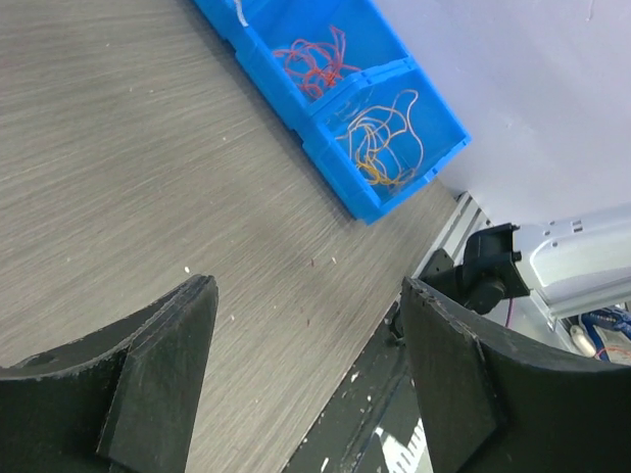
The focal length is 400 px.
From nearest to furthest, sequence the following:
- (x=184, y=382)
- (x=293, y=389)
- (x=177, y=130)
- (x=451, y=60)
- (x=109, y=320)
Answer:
(x=184, y=382), (x=109, y=320), (x=293, y=389), (x=177, y=130), (x=451, y=60)

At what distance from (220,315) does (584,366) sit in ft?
1.11

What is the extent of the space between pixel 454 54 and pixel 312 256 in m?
0.47

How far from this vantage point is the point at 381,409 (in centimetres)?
43.8

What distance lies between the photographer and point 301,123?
1.660 feet

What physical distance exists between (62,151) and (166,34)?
0.22 metres

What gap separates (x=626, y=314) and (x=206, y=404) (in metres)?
0.77

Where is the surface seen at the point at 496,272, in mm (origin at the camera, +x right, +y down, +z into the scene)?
(205, 40, 450)

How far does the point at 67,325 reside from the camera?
0.29 metres

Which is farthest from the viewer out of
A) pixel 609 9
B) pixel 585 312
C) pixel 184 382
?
pixel 585 312

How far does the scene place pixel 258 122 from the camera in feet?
1.68

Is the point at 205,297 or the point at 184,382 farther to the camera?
the point at 205,297

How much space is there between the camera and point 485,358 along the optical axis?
0.08m

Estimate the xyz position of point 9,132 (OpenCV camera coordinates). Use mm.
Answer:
(-252, -86, 326)

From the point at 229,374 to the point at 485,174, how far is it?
0.61m

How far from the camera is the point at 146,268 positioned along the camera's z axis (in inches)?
13.72

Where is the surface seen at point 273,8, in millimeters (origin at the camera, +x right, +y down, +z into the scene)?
(-52, -281, 490)

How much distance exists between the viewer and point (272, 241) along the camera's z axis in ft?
1.46

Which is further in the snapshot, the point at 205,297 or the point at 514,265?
the point at 514,265

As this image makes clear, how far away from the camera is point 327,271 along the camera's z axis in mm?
476

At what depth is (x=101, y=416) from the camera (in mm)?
68

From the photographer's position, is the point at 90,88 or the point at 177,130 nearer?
the point at 90,88

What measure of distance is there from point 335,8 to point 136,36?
1.019ft
